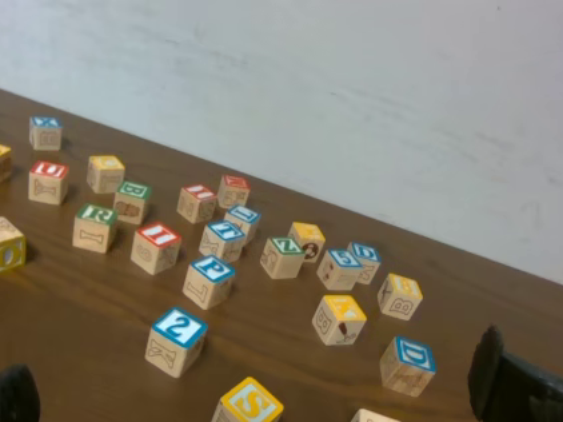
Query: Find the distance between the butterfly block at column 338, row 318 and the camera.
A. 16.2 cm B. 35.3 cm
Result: B
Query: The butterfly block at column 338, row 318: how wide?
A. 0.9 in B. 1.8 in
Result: B
